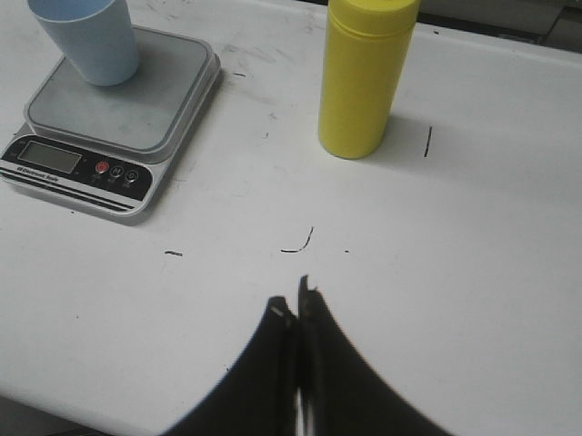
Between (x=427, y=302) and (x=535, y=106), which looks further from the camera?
(x=535, y=106)

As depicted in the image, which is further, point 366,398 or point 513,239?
point 513,239

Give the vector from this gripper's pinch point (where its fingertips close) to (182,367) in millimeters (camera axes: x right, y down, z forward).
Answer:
(-82, 88, 220)

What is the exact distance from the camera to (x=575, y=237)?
15.34 inches

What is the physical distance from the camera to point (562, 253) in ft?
1.253

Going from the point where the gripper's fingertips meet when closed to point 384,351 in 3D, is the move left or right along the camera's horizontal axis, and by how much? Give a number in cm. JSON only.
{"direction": "right", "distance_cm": 7.0}

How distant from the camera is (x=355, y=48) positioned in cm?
30.5

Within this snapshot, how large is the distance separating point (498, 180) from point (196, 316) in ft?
0.974

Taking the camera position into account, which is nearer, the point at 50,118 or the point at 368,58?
the point at 368,58

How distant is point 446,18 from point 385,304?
350mm

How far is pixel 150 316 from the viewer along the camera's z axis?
1.166ft

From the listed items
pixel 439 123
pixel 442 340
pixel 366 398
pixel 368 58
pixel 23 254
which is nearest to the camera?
pixel 366 398

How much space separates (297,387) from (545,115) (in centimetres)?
46.1

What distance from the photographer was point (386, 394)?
0.070 meters

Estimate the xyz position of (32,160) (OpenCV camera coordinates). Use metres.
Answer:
(-0.228, -0.042, 0.403)

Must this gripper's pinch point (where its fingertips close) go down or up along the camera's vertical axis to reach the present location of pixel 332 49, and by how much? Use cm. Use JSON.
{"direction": "up", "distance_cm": 14.4}

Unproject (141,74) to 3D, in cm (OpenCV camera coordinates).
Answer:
(-14.0, -12.7, 42.9)

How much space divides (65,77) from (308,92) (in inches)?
9.33

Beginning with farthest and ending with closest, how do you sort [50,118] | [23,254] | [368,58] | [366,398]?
[50,118], [23,254], [368,58], [366,398]

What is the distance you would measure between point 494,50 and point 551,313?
296mm

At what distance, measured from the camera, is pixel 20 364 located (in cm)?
33.7

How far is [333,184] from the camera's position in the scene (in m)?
0.416

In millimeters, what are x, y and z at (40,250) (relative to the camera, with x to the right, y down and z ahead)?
(-210, 36, 383)

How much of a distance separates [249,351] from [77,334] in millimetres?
314

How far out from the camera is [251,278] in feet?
1.218

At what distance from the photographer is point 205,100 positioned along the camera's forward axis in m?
0.462

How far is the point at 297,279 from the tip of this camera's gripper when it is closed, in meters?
0.256
